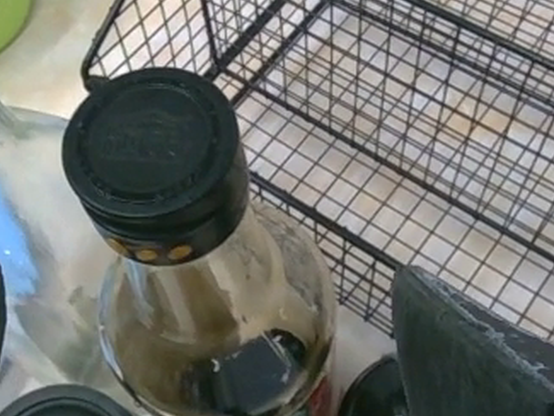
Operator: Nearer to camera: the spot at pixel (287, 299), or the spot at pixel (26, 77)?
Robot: spot at pixel (287, 299)
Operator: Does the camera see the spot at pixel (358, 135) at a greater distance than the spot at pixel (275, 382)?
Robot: Yep.
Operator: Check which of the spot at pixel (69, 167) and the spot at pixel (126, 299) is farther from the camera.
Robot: spot at pixel (126, 299)
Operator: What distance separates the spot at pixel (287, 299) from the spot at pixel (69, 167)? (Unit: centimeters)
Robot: 7.7
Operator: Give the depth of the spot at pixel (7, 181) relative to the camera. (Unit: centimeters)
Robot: 17.2
